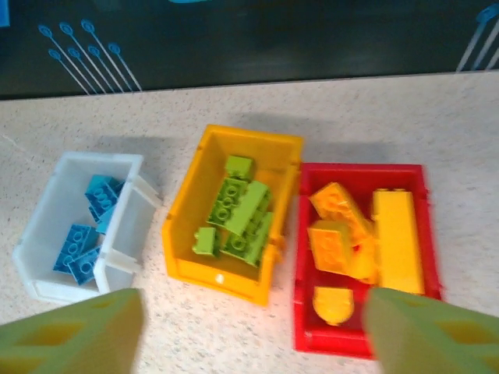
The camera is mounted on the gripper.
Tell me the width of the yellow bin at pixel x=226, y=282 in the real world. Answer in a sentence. My estimate is 120 millimeters.
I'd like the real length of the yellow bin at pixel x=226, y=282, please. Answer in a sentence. I'd say 179 millimeters.
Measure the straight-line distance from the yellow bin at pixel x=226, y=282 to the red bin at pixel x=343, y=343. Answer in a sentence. That's roughly 126 millimeters.
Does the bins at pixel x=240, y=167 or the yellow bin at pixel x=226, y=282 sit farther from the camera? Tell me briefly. Probably the bins.
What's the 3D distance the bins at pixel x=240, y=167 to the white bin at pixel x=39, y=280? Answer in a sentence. The distance is about 274 millimeters.
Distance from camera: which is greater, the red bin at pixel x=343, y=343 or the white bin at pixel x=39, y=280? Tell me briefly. the white bin
